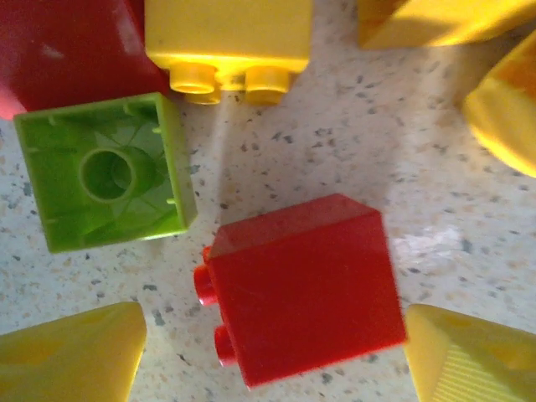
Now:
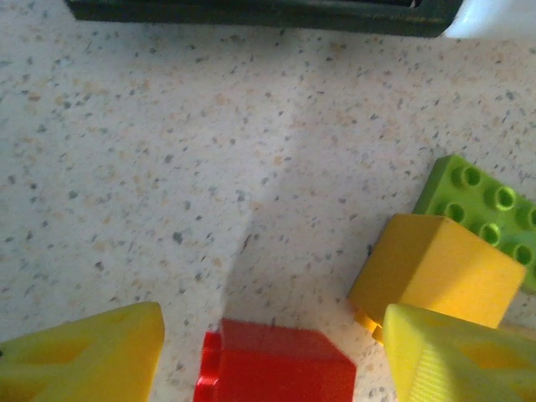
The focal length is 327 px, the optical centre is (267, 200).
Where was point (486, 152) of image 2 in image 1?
out of view
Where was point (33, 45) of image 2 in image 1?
out of view
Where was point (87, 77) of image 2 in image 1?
out of view
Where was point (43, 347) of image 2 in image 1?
on the gripper
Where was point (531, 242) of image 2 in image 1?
out of view
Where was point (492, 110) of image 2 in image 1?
out of view
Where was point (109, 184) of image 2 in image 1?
out of view
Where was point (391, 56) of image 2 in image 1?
out of view
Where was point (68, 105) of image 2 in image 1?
out of view
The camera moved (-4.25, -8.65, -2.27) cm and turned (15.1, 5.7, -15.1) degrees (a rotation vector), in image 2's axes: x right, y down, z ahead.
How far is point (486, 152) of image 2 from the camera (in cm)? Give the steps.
In image 1: out of view, so can't triangulate
Depth by eye ~ 14.0 cm
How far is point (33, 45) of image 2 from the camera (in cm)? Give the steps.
In image 1: out of view, so can't triangulate
Depth by eye ~ 11.5 cm
